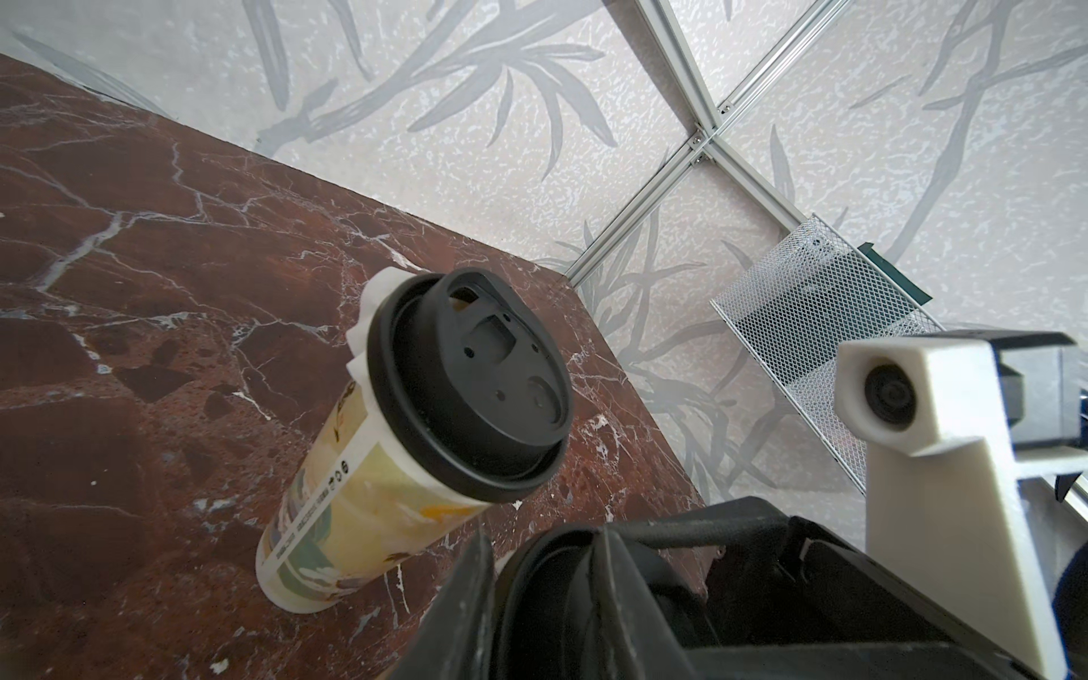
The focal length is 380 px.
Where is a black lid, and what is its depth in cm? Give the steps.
Position in the image: (470, 378)
Endpoints: (402, 284), (542, 483)
Size in pixels = √((542 − 402)² + (483 − 284)²) = 243 px
Physical size ≈ 8.3 cm
Distance from the camera = focal length × physical size ÷ size in pixels = 380 × 8.3 ÷ 243 = 13.0 cm
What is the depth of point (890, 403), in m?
0.10
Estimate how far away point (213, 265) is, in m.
0.29
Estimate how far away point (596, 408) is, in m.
0.57
